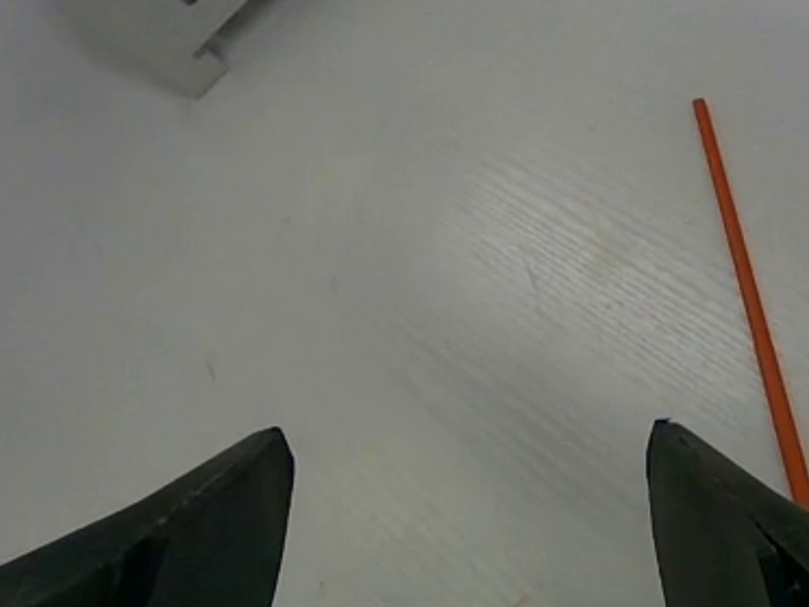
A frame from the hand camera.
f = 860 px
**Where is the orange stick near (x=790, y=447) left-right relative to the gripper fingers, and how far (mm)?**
About 92 mm to the right, I think.

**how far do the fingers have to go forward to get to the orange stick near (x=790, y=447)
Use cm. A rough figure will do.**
It's 6 cm.

